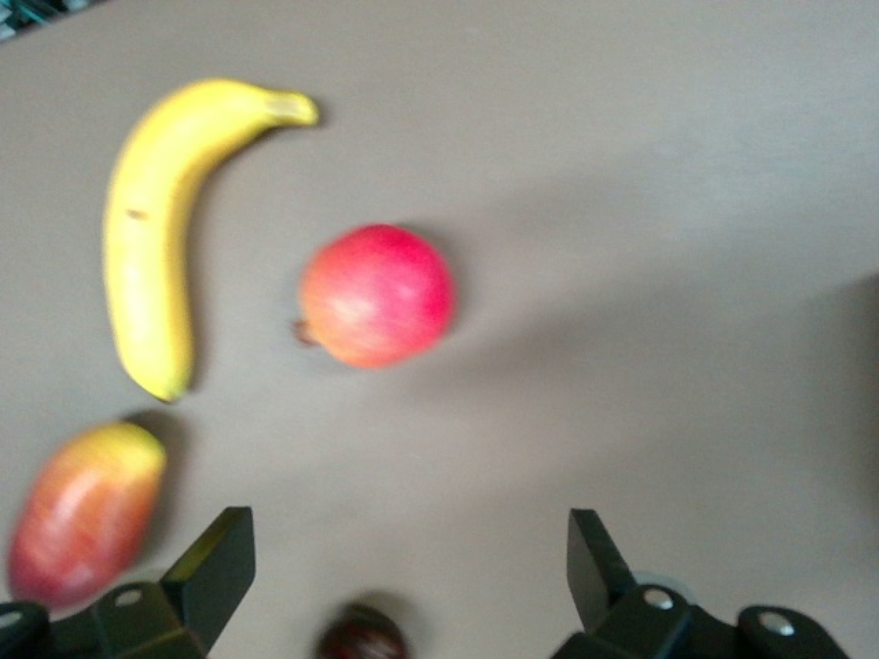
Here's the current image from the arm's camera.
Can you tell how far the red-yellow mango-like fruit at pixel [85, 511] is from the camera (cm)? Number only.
28.5
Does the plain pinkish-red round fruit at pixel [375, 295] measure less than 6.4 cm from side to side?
Nope
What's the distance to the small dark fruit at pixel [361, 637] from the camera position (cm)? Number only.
30.3
